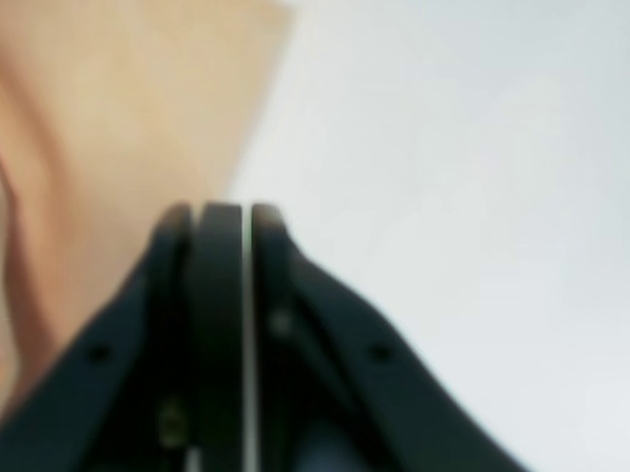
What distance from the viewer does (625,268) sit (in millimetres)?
203

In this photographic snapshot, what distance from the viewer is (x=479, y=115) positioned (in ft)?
0.712

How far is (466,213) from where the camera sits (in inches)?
8.38

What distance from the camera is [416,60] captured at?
0.223m

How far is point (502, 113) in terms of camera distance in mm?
216

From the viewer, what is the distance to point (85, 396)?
0.073 m

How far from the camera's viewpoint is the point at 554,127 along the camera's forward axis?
0.698ft

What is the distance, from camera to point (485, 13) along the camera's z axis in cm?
22.2

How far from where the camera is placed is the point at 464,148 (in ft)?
0.710
